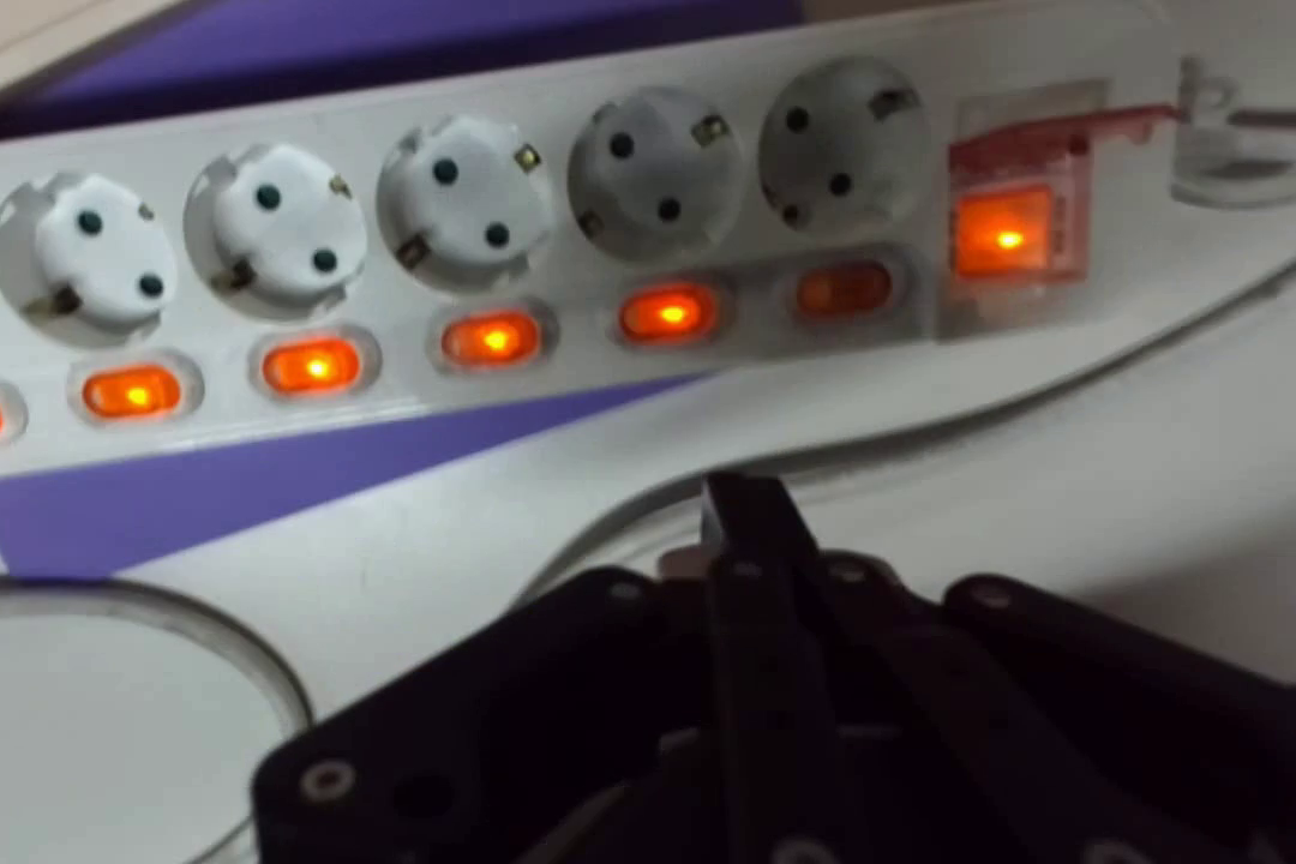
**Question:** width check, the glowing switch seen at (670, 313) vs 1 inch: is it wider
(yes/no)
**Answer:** No

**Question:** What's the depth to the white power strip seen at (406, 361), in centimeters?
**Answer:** Approximately 20.6 centimeters

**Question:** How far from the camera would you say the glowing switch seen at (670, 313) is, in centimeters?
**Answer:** Approximately 20.5 centimeters

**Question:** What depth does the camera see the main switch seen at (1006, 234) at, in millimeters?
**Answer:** Approximately 205 millimeters

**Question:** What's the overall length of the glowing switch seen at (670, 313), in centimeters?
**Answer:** Approximately 2.4 centimeters

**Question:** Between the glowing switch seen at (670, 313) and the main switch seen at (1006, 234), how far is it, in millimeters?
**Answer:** Approximately 80 millimeters

